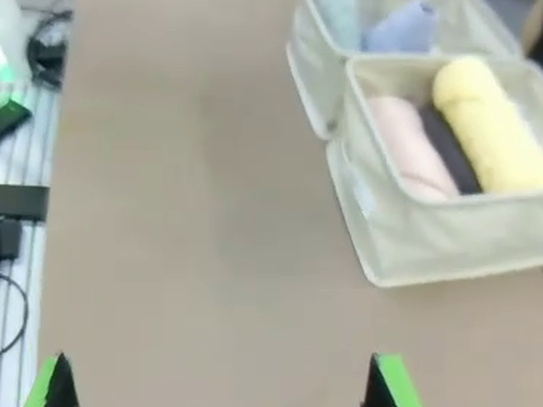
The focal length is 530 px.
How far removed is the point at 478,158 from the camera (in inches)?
22.71

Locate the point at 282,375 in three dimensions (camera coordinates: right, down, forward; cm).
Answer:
(1.3, 16.8, 51.0)

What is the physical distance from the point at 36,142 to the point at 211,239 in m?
0.46

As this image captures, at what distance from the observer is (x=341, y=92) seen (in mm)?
636

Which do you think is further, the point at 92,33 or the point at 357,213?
the point at 92,33

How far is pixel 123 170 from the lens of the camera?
2.155 ft

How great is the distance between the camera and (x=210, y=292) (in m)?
0.56

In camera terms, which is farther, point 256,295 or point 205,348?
point 256,295

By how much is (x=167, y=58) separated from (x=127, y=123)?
155 mm

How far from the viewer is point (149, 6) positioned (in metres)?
0.90

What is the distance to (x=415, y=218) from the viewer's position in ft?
1.63

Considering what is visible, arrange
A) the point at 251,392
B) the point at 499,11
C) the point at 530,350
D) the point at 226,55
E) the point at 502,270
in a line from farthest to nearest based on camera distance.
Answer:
the point at 499,11
the point at 226,55
the point at 502,270
the point at 530,350
the point at 251,392

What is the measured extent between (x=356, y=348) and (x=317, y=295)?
72mm

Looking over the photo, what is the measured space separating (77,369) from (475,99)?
52.9cm

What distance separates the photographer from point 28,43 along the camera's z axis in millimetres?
996

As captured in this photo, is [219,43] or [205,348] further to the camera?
[219,43]

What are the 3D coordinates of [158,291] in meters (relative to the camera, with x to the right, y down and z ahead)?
(-0.119, 0.093, 0.555)

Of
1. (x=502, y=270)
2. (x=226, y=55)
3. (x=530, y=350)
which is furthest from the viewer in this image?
(x=226, y=55)

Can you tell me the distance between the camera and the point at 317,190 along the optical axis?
65.9 cm

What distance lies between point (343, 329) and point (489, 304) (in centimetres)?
18.2

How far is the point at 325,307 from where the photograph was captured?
1.840ft

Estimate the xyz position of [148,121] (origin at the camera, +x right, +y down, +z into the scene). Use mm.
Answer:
(-166, -113, 712)

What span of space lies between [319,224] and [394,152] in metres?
0.12
